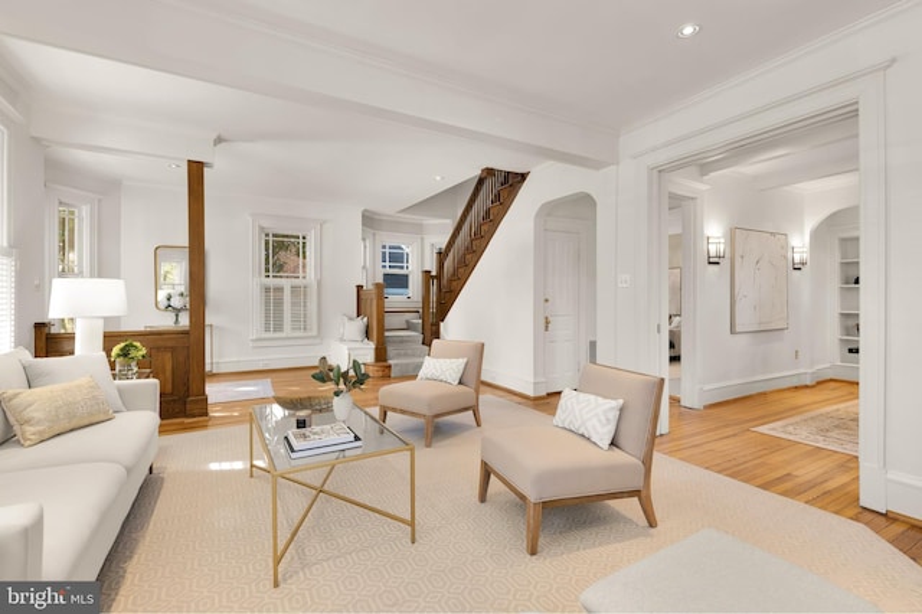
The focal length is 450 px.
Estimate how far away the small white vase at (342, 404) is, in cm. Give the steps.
Opposite edges: (342, 392), (342, 421)
Real span ≈ 17.2 cm
Span in the image = 421 − 392 = 29 px
Distance = focal length × real span / span in the image = 450 × 17.2 / 29 = 266.9 cm
